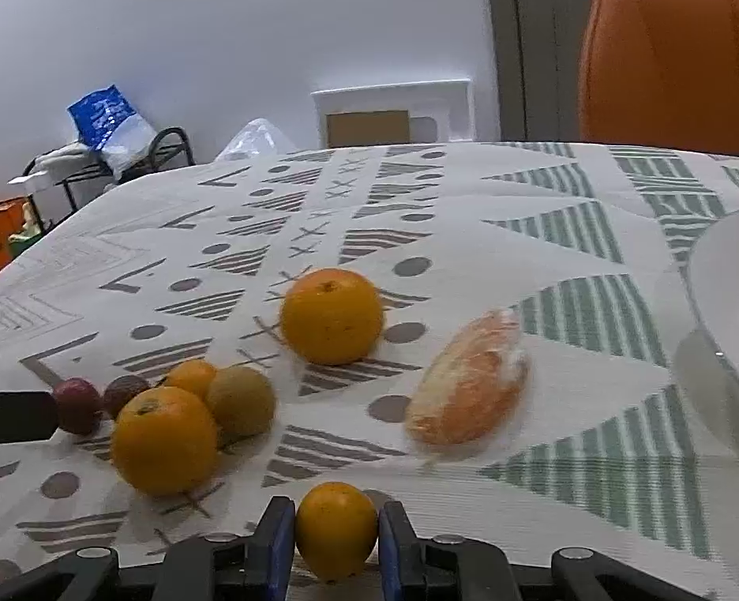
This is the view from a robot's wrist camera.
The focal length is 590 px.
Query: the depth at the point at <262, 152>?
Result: 159.9 centimeters
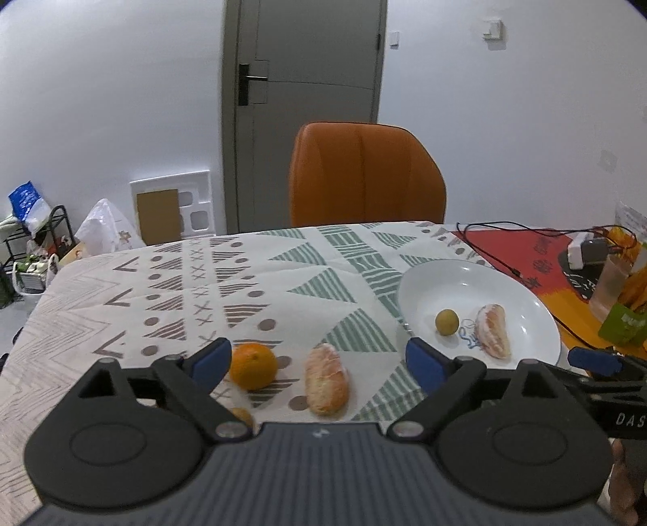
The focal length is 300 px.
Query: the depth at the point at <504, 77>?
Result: 72.8 centimeters
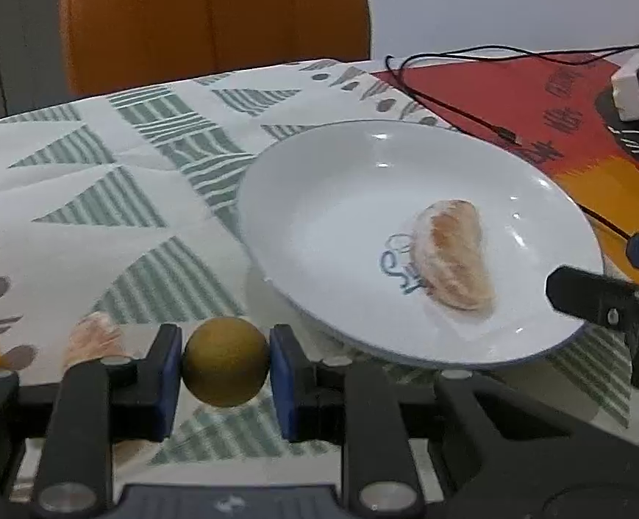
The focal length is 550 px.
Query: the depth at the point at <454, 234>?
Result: 30.1 centimeters
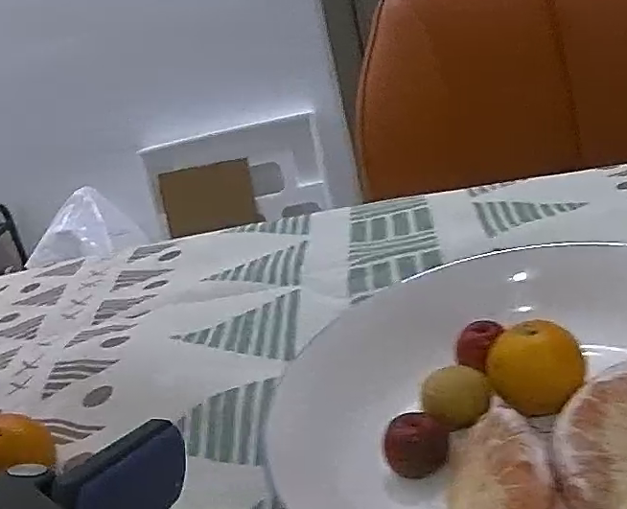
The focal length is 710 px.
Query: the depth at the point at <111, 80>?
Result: 173.4 centimeters
